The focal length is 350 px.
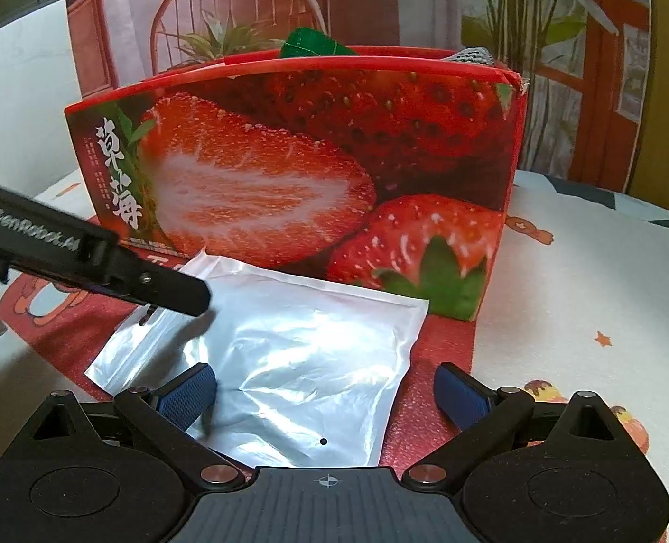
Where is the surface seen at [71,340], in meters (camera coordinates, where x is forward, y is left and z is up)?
(0.186, 0.175, -0.044)

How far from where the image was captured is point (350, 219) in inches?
6.85

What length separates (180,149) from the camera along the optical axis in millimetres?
185

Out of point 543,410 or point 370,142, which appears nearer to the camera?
point 543,410

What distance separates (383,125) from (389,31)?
44.0cm

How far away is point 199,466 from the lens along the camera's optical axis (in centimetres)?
5.6

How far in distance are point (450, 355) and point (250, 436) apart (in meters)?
0.104

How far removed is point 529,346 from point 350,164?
5.24 inches

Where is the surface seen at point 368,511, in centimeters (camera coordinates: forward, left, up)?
(4.6, -0.6, -3.8)

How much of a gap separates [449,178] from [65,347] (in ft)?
0.804

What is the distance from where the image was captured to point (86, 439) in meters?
0.055

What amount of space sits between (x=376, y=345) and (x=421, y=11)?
50.7cm

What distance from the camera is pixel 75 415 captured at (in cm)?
6.3

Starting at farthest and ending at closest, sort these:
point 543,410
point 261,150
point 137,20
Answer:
1. point 137,20
2. point 261,150
3. point 543,410

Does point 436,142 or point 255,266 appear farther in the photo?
point 255,266

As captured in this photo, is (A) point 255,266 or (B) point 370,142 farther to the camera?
(A) point 255,266

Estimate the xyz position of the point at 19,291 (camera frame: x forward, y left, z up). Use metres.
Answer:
(0.232, 0.290, -0.014)

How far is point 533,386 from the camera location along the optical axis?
5.91 inches

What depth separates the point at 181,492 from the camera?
0.153ft

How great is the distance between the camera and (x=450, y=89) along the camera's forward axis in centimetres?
11.9

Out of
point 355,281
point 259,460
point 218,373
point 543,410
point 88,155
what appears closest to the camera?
point 543,410

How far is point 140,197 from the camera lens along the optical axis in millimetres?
224

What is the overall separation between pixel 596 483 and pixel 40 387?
25.8cm
